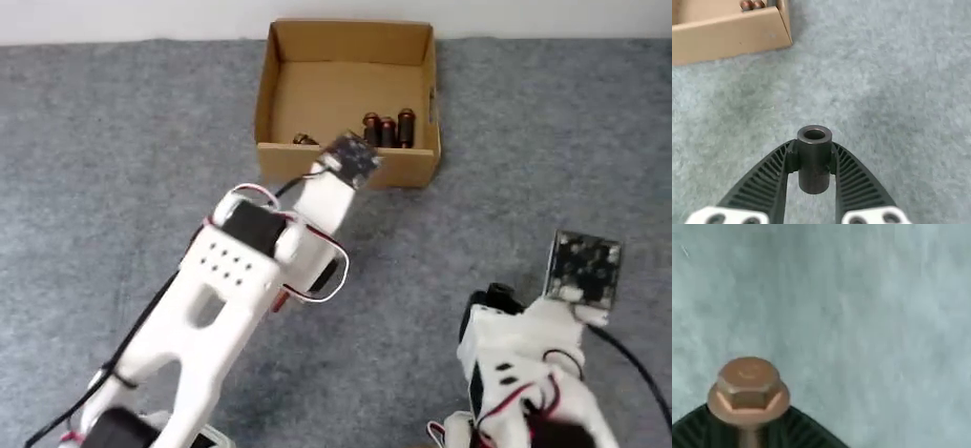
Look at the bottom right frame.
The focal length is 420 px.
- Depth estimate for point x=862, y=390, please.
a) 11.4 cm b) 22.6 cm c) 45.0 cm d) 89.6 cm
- b)
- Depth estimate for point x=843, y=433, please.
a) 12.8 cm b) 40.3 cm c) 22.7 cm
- c)
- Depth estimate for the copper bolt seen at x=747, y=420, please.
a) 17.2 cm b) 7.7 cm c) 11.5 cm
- c)
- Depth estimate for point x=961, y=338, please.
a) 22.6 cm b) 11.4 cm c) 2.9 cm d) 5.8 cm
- a)
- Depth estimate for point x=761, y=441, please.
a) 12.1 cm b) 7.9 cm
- a)
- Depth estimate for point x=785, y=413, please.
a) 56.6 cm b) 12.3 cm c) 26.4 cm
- b)
